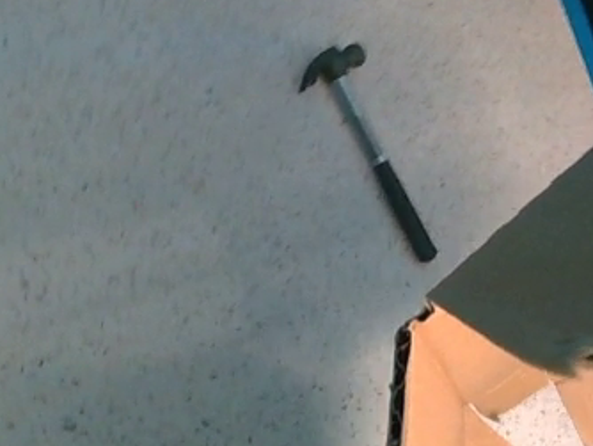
* **nearest pick (the surface at (450, 244), the surface at (272, 288)):** surface at (272, 288)
* **nearest pick (the surface at (286, 231), the surface at (54, 242)):** surface at (54, 242)
* **nearest pick (the surface at (64, 267), the surface at (100, 16)):** surface at (64, 267)
* **measured depth of the surface at (183, 183) (mm):** 424
* **Distance (the surface at (54, 242), the surface at (64, 267)) (mm):** 14
